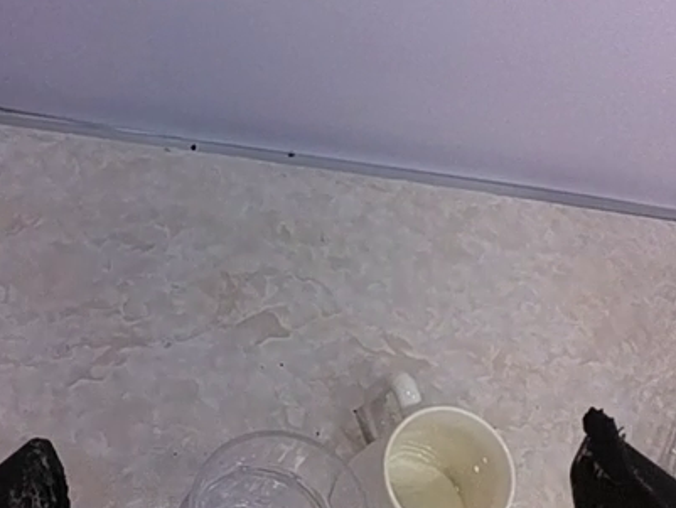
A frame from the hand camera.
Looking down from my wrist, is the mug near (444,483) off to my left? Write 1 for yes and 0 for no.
0
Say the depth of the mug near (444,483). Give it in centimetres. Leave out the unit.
39.2
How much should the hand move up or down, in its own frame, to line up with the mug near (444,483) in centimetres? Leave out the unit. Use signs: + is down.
+28.6
